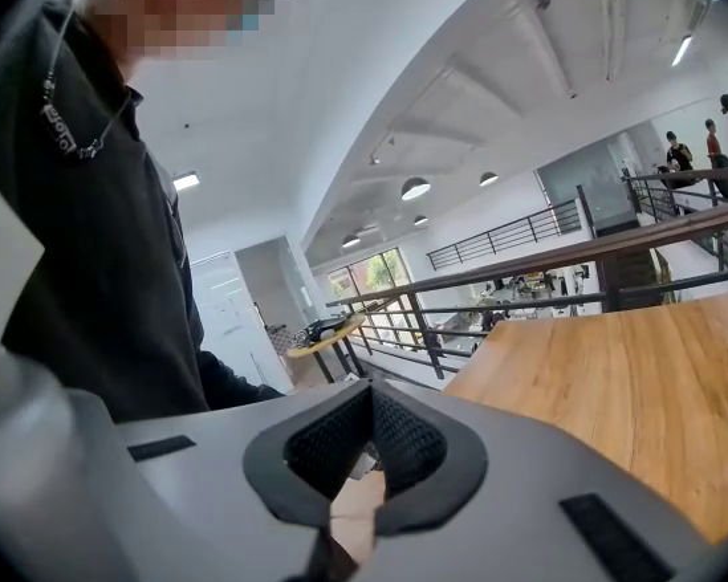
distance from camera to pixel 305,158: 2.09 metres
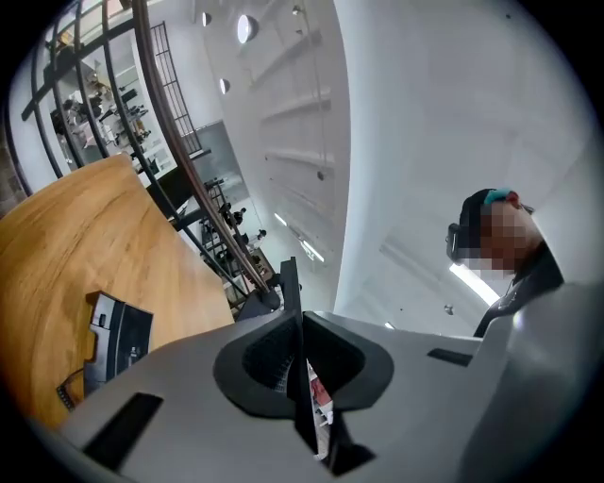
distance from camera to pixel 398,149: 1.44 metres
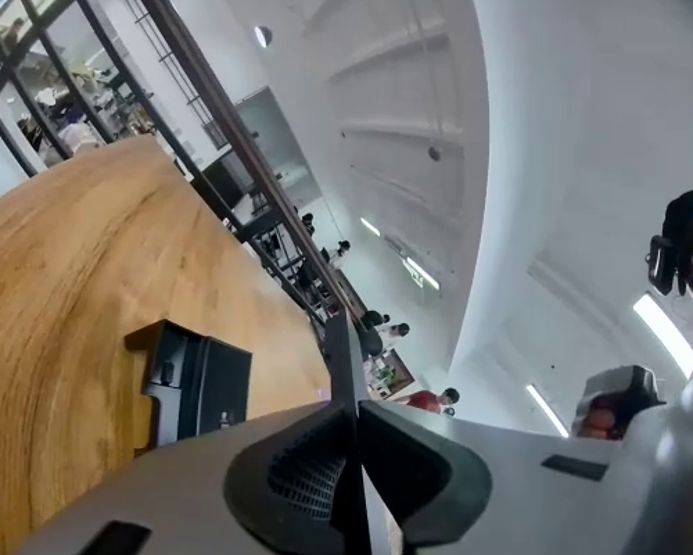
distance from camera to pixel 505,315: 3.23 metres
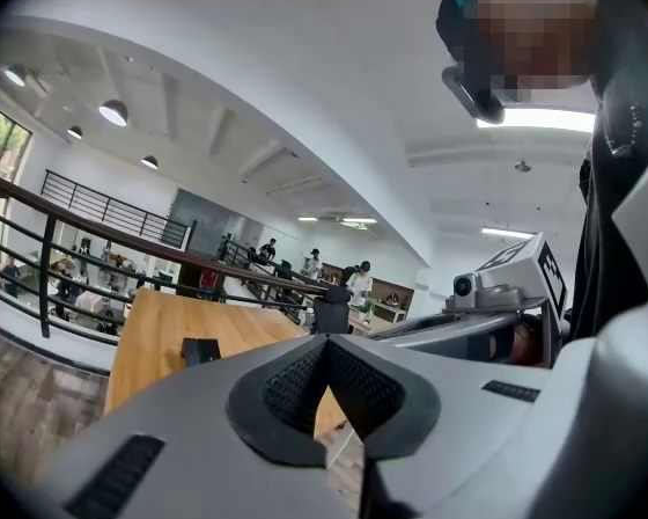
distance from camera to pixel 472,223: 3.31 metres
